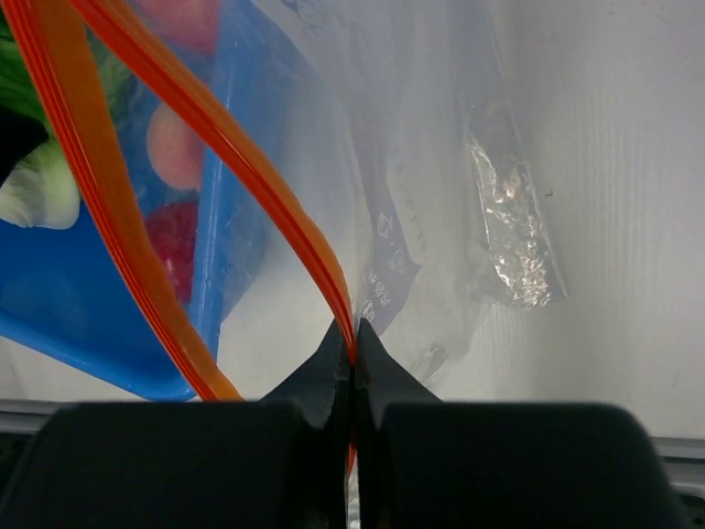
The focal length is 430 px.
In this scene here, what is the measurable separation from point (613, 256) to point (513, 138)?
10.3 cm

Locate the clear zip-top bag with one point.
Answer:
[441,164]

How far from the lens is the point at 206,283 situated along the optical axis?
226mm

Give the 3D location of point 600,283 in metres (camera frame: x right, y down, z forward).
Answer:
(0.167, 0.010, 0.292)

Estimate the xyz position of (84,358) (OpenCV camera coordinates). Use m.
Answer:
(-0.174, 0.057, 0.272)

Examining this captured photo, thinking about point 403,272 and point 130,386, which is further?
point 403,272

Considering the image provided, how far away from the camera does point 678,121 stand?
25.1cm

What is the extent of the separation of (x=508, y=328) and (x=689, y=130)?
0.17 metres

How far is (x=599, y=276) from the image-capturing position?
0.954ft

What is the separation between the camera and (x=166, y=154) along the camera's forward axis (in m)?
0.29

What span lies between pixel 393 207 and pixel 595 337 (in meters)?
0.17

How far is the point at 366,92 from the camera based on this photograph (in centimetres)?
29.5

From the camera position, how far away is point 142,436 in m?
0.03

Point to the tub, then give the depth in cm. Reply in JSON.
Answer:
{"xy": [65, 299], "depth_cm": 30.8}

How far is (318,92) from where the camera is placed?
30.4cm

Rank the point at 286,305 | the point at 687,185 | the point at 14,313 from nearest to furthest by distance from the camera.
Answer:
1. the point at 687,185
2. the point at 14,313
3. the point at 286,305

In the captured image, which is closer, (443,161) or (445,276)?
(443,161)

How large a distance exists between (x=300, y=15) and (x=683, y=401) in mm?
379

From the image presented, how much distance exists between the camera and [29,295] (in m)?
0.30
